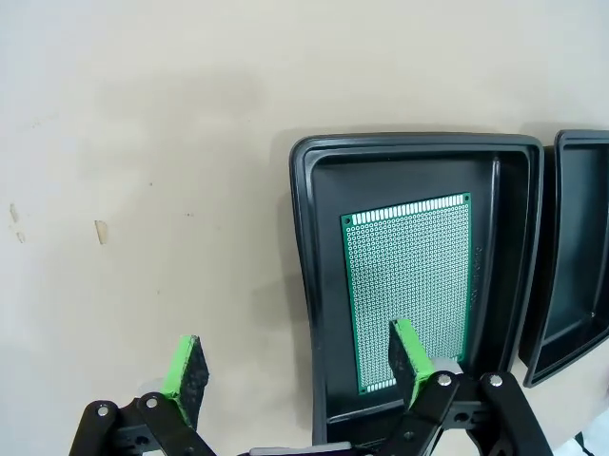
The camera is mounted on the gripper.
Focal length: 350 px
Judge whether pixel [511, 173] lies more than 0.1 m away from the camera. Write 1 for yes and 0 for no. 1
